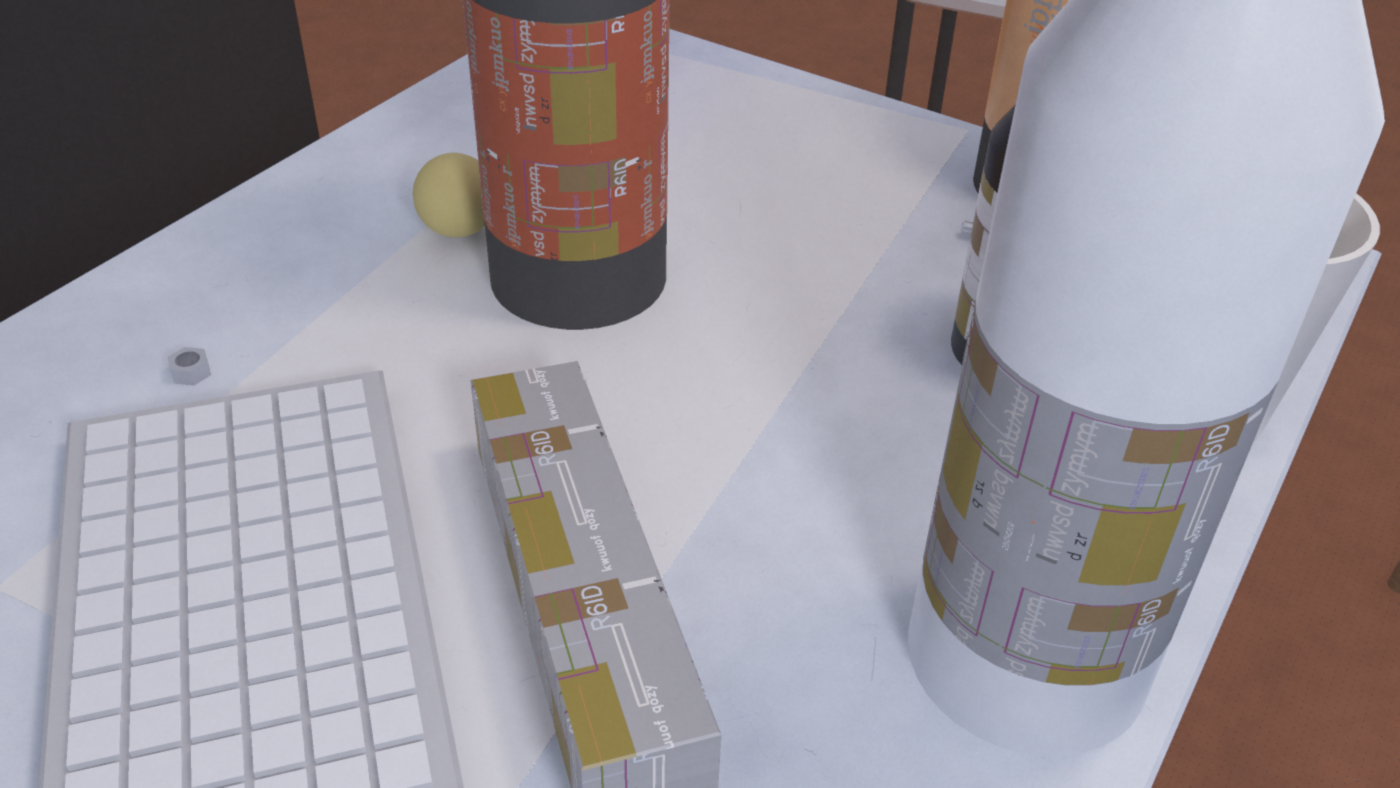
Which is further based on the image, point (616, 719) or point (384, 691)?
point (384, 691)

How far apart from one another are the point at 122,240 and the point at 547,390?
64.1 cm

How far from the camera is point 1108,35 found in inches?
12.24

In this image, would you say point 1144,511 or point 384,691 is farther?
point 384,691

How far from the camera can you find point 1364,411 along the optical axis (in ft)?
6.527

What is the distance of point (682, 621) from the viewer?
0.494 meters

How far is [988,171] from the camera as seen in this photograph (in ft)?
1.821

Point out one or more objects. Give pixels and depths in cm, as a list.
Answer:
- ball (450, 195): 65.0 cm

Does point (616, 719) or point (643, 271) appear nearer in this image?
point (616, 719)

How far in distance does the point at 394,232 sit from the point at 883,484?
0.296 metres

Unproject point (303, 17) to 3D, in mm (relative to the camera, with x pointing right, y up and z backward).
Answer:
(-875, 831, -2901)

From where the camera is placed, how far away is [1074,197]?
324 millimetres

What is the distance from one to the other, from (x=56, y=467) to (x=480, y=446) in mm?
177

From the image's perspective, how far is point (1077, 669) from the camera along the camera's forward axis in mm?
422

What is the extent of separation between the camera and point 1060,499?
1.240 feet

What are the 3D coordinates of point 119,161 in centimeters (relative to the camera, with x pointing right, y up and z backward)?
(-43.9, 17.6, -99.4)

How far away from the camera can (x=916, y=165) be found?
29.36 inches

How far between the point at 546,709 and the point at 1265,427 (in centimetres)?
34.3
